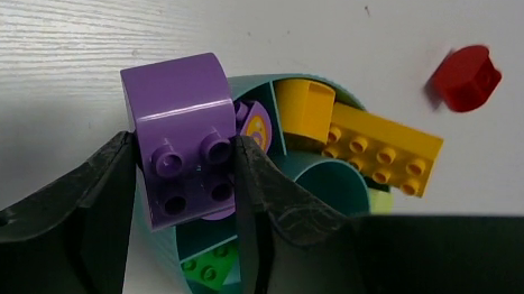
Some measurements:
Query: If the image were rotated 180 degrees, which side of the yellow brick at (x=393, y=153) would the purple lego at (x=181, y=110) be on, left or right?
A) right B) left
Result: A
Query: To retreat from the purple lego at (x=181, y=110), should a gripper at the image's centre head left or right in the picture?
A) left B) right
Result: B
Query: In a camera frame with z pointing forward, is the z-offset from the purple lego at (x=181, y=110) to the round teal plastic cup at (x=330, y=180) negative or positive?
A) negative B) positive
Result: B
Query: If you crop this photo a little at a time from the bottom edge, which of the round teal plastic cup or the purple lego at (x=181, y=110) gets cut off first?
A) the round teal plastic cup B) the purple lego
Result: A
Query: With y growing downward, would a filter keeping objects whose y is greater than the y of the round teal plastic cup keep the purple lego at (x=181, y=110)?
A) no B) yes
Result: A
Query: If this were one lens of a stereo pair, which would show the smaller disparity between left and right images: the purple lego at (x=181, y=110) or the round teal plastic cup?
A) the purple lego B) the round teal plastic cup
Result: B
